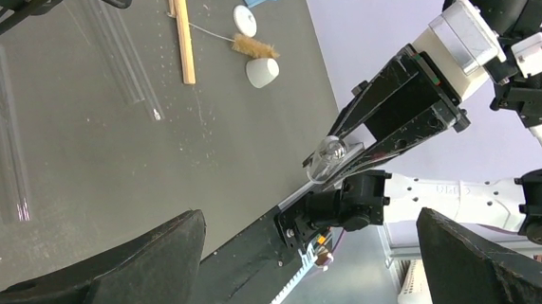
<question>Quick one: is the wooden stick seen at [178, 8] leftward of the tool tip? Return JSON.</question>
<answer>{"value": true}</answer>
<question>What's the depth to the wooden stick seen at [178, 8] (mm)? Return JSON.</question>
<answer>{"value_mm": 461}</answer>
